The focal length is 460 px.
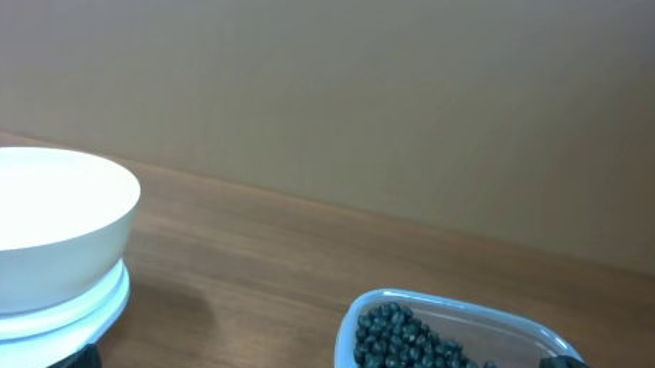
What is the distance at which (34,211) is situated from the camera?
38.6 centimetres

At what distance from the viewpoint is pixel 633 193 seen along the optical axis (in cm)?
57.5

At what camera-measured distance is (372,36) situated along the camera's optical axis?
0.562 m

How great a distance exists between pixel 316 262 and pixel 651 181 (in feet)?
1.403

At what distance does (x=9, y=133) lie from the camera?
2.224ft

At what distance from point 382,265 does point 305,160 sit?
0.193 m

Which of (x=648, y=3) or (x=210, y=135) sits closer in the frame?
(x=648, y=3)

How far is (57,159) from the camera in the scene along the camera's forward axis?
1.282 feet

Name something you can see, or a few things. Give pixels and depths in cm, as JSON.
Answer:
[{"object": "bowl", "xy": [6, 224], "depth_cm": 37.3}]

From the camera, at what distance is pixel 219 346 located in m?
0.355

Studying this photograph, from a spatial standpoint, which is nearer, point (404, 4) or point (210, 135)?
point (404, 4)

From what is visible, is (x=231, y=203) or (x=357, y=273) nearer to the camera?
(x=357, y=273)

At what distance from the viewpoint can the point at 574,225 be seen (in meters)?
0.601

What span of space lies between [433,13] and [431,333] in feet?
1.250

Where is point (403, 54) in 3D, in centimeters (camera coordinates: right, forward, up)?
(9.1, 56.4, 15.6)

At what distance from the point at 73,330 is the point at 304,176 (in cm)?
37.5

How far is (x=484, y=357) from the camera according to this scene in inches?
13.02

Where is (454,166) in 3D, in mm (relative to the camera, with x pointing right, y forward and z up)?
(165, 600, 22)
